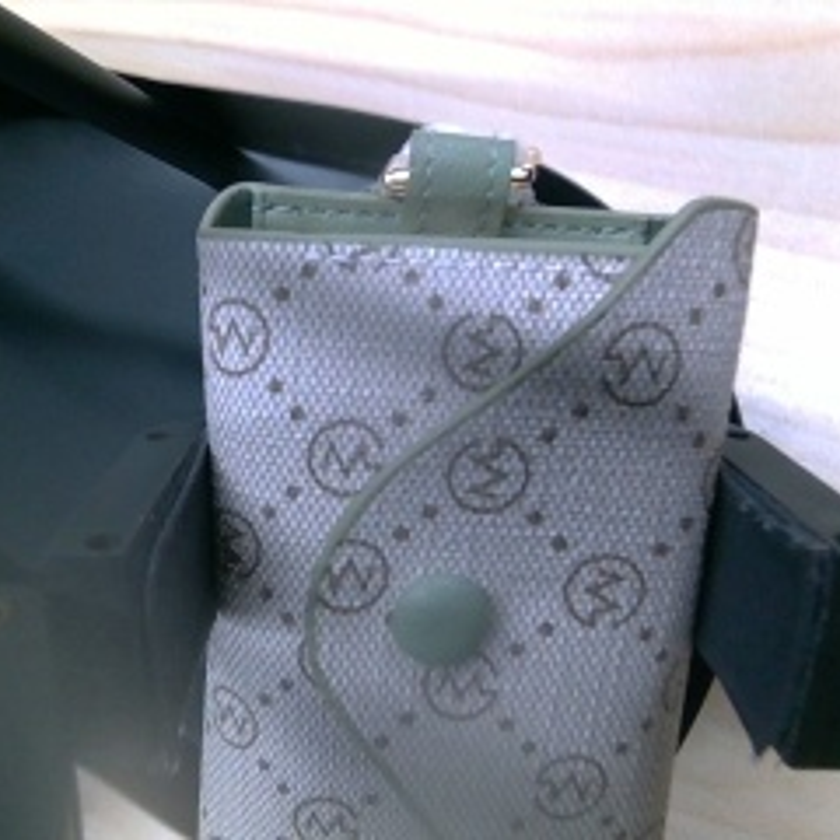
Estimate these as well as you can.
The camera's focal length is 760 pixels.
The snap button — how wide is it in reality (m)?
0.011 meters
